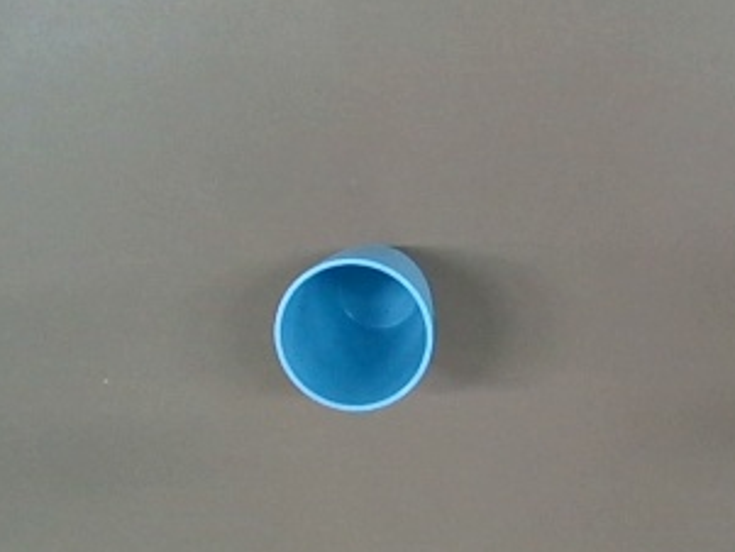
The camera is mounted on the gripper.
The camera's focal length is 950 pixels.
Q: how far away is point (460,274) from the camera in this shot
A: 567 millimetres.
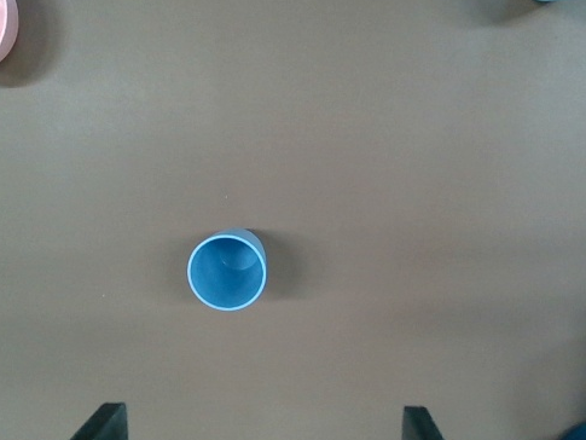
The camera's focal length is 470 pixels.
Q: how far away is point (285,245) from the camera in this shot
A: 567 millimetres.
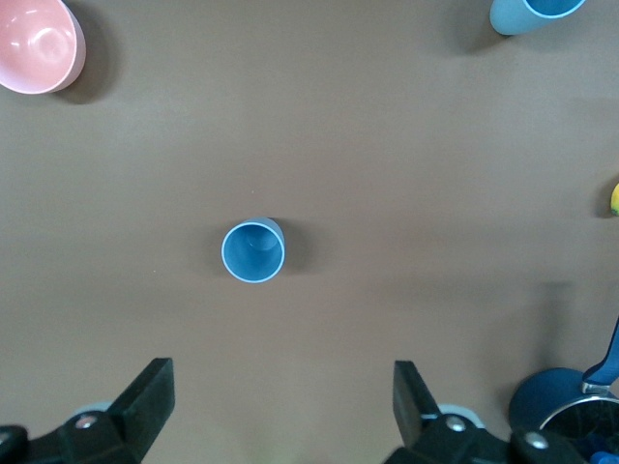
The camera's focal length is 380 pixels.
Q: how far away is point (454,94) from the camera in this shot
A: 518 millimetres.
